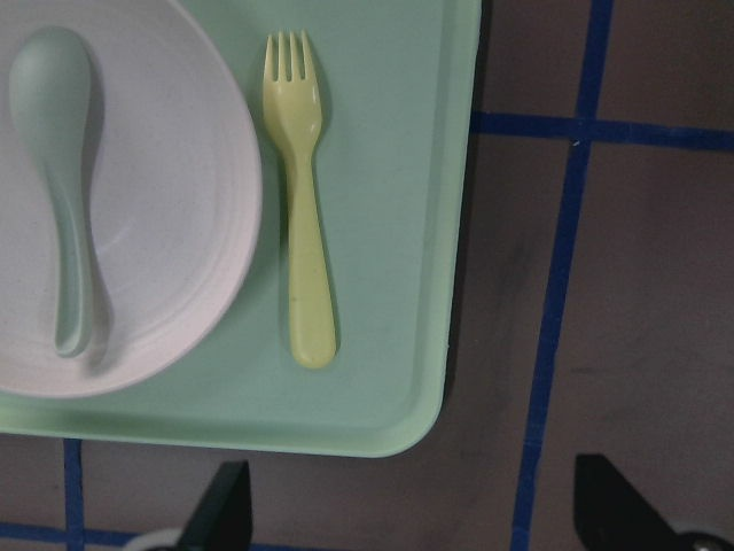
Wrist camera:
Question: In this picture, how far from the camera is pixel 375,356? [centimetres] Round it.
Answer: 27

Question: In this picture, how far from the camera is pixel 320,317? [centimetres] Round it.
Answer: 26

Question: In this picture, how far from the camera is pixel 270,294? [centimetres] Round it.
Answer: 26

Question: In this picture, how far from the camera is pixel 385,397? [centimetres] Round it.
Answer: 27

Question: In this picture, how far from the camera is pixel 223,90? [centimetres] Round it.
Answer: 23

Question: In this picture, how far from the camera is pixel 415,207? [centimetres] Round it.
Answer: 25

